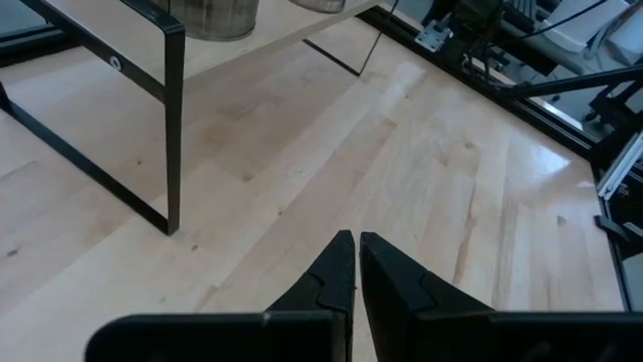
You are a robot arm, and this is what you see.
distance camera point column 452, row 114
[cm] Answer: 58.2cm.
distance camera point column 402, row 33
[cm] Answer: 69.0cm.
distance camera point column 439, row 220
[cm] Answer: 39.6cm.
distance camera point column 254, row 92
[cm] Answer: 42.3cm.
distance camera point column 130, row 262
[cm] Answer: 24.4cm.
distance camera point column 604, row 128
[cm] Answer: 67.9cm.
